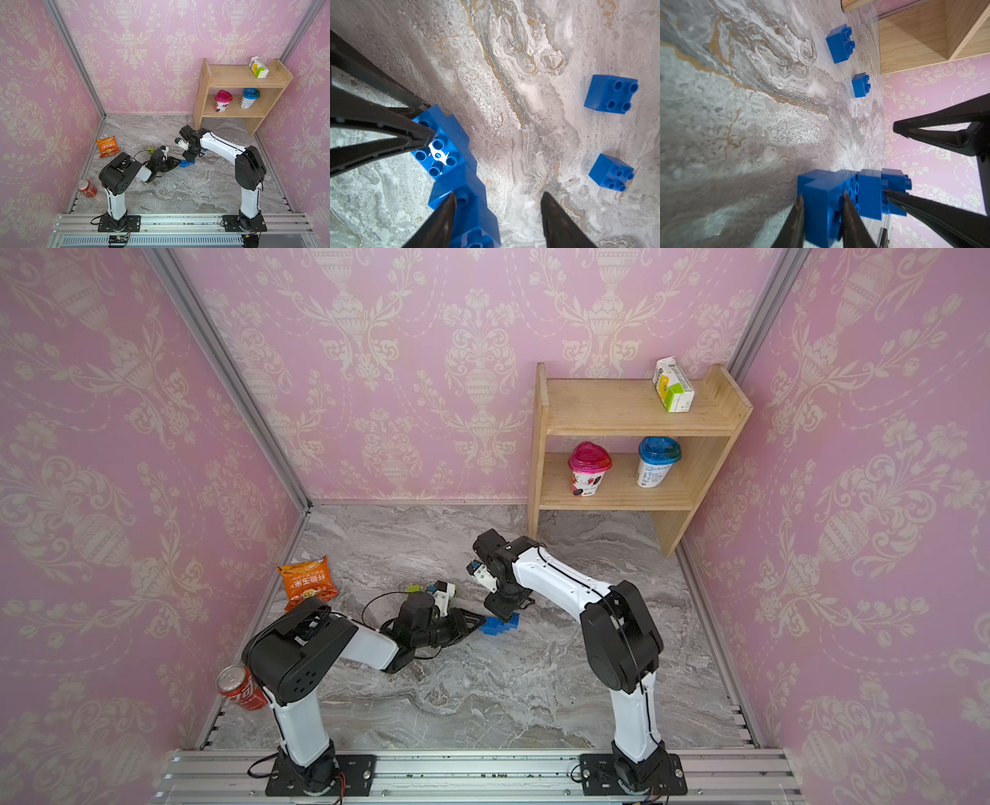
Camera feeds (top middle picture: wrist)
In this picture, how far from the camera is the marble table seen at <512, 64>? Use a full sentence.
From where the picture was taken, the marble table seen at <512, 64> is about 0.13 metres away.
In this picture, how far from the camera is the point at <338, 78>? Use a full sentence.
From where the picture was taken, the point at <338, 78> is about 0.12 metres away.
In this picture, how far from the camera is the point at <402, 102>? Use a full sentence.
From where the picture was taken, the point at <402, 102> is about 0.11 metres away.
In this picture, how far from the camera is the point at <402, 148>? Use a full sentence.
From where the picture was taken, the point at <402, 148> is about 0.10 metres away.
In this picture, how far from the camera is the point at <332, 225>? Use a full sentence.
From where the picture was taken, the point at <332, 225> is about 0.17 metres away.
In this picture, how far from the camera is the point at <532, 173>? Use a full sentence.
From where the picture was taken, the point at <532, 173> is about 0.17 metres away.
